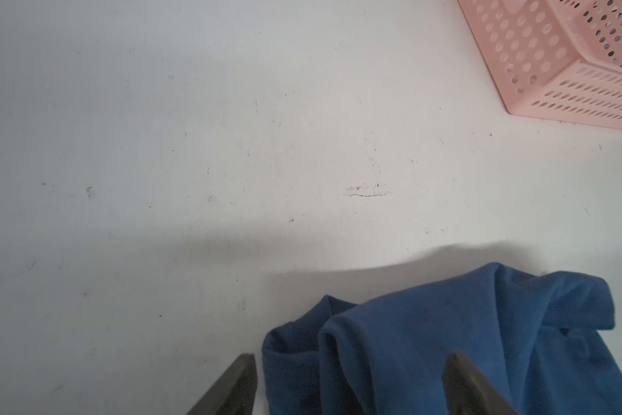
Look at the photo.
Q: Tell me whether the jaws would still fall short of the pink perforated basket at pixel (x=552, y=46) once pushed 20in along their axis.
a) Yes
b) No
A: b
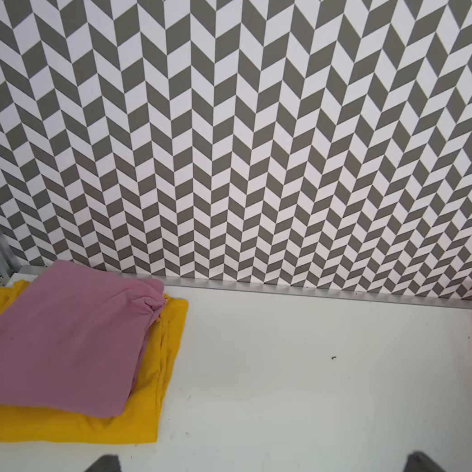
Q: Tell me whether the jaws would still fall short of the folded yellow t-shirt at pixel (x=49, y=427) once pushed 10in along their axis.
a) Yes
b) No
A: b
